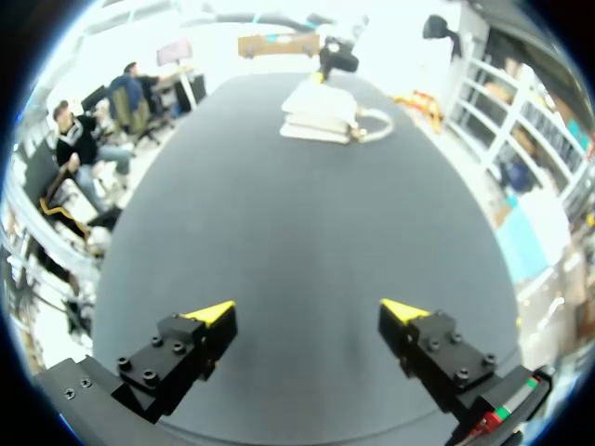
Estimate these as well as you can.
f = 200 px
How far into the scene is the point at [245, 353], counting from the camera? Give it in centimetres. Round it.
16 cm.
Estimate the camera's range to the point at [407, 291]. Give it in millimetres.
203 mm.
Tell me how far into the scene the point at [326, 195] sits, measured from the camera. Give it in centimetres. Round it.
27 cm.
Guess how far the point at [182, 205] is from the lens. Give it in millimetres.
247 mm.
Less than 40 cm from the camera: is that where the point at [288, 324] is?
Yes.
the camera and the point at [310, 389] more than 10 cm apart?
Yes.
